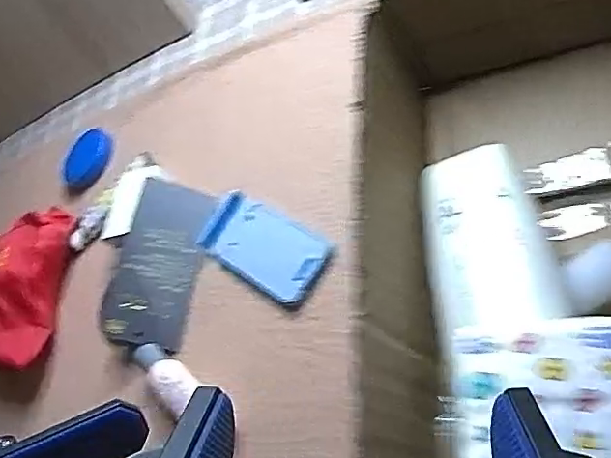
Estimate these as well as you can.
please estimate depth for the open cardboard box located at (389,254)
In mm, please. Looks like 213 mm.
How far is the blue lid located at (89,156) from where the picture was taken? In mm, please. Roughly 417 mm from the viewpoint.
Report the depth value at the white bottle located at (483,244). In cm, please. Maybe 21.0 cm.
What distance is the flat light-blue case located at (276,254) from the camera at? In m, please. That's 0.293 m.
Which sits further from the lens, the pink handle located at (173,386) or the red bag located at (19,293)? I'd go with the red bag.
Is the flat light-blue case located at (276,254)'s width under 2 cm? No
